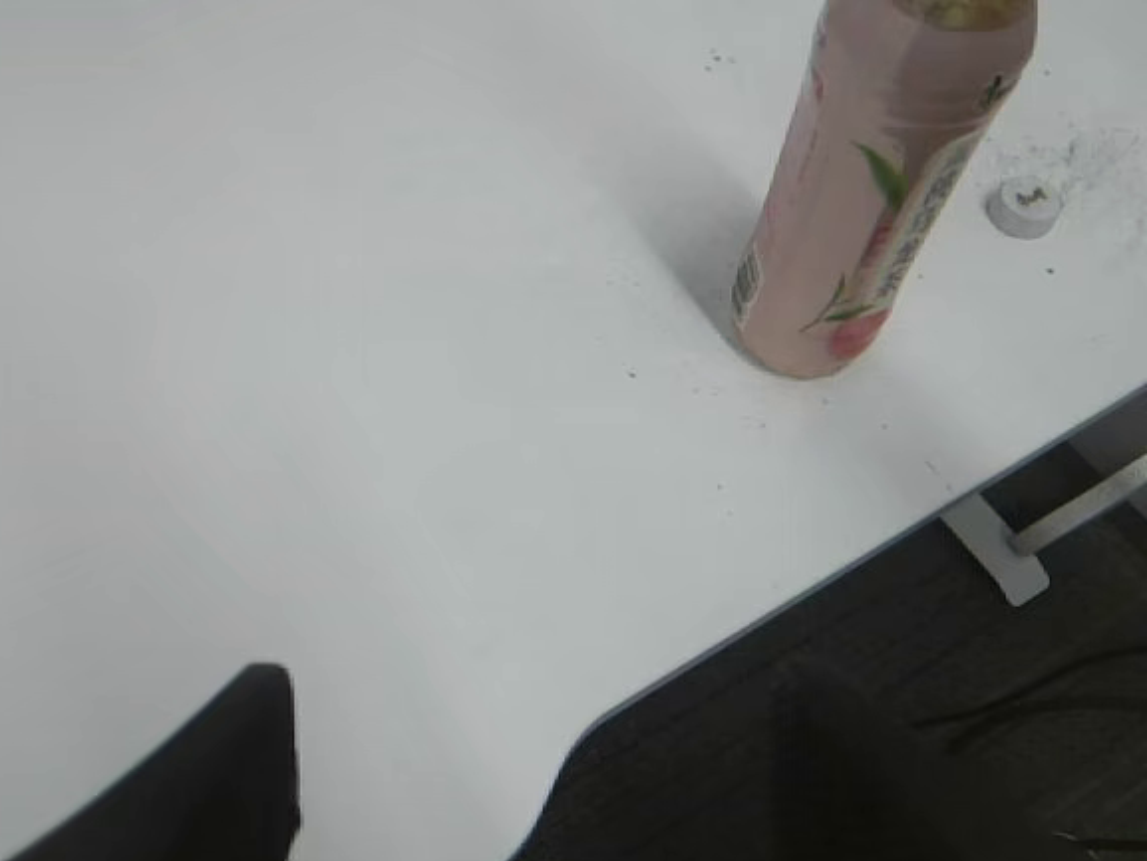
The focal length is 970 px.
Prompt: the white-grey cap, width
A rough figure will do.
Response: 3 centimetres

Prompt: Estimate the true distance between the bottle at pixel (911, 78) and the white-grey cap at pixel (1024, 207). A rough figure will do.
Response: 19 centimetres

